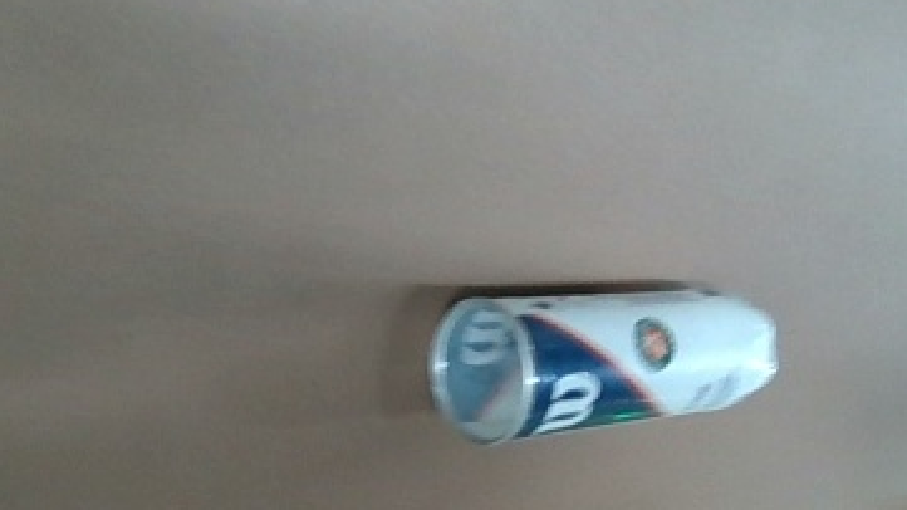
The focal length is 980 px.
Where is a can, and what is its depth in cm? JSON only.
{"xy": [521, 365], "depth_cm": 47.5}
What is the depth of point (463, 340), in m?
0.504
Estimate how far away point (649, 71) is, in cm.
53.6
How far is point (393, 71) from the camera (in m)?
0.442
